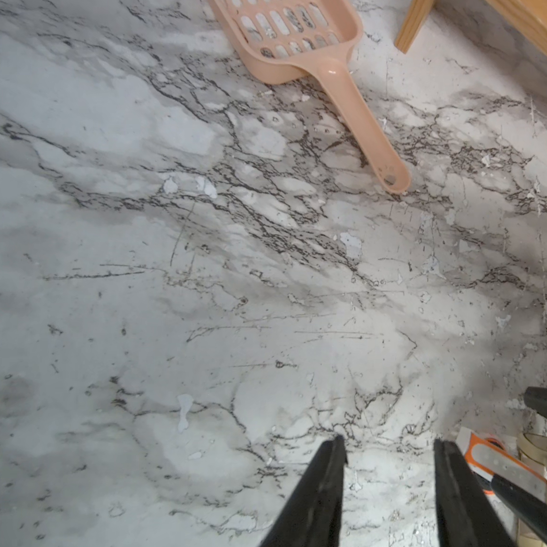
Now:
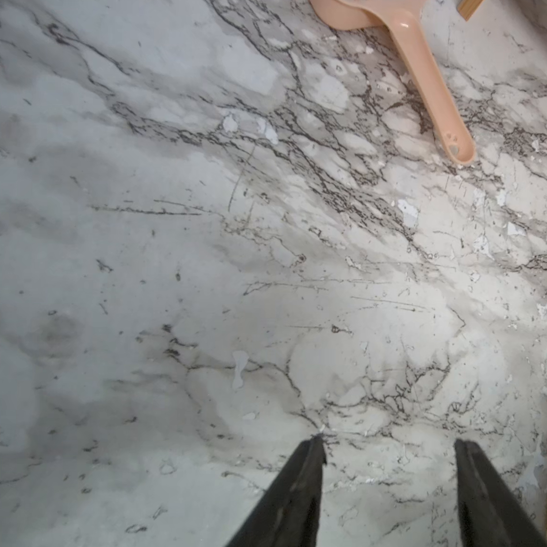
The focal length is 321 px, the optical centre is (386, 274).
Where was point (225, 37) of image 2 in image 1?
[164, 109]
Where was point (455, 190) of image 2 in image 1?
[400, 216]
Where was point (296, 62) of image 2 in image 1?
[233, 120]
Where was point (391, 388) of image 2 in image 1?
[340, 416]
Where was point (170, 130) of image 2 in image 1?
[114, 200]
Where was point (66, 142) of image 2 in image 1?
[20, 224]
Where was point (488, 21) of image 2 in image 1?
[428, 49]
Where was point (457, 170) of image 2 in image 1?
[401, 197]
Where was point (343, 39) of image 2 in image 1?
[279, 92]
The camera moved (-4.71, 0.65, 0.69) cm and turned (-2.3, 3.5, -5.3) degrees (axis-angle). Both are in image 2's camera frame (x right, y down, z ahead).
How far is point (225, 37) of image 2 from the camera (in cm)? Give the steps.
Match in image 1: (164, 109)
Lens distortion: small, but non-square pixels can throw off triangulation
Depth ≈ 16.8 cm
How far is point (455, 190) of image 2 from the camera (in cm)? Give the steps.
Match in image 1: (400, 216)
Lens distortion: small, but non-square pixels can throw off triangulation
Depth ≈ 21.9 cm
